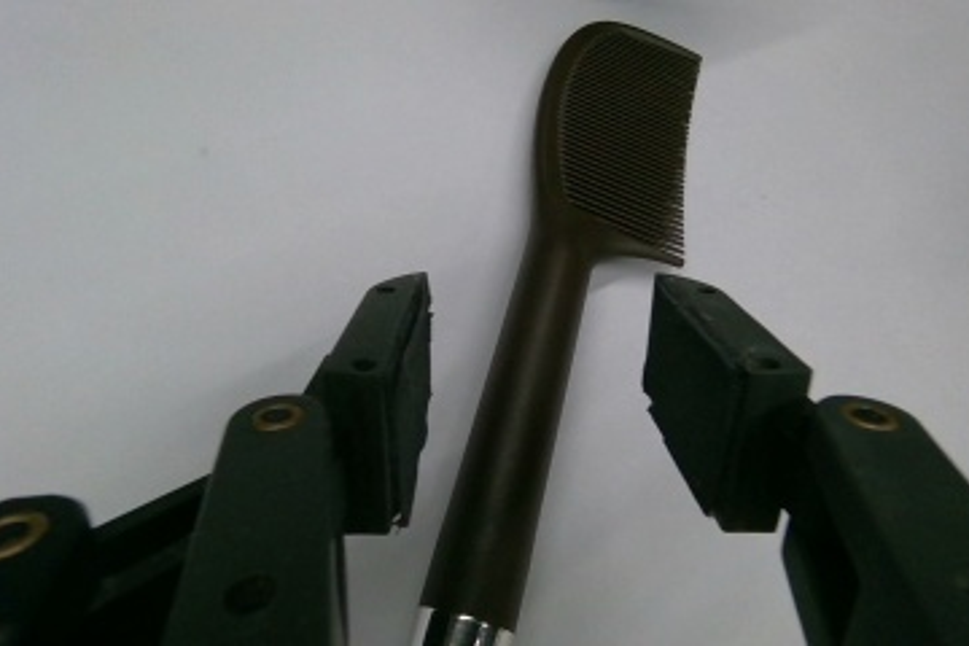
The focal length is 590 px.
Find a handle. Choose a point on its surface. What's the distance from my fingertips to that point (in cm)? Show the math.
Where the fingertips would meet: at (553, 362), depth ≈ 11.4 cm
Handle: at (480, 558), depth ≈ 11.0 cm
Forward = object depth - fingertip depth = 11.0 - 11.4 = -0.4 cm
Right of the fingertips ≈ -1.4 cm
Down from the fingertips ≈ 3.7 cm
Straight-line distance = √(forward² + right² + down²) = √((-0.4)² + (-1.4)² + 3.7²) = 4.0 cm
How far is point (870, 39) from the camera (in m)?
0.253
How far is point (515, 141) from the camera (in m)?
0.187
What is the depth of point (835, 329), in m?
0.176
